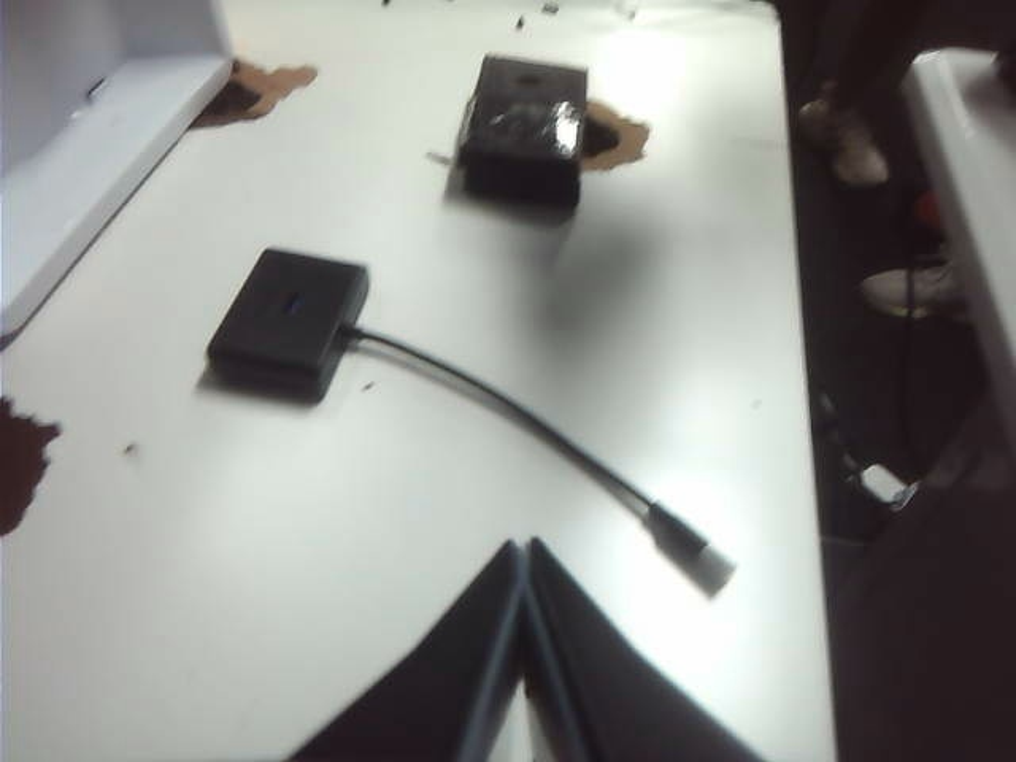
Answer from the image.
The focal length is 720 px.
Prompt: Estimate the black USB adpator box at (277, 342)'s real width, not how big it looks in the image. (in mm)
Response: Something like 53 millimeters.

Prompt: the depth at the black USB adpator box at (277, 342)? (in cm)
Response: Somewhere near 31 centimeters.

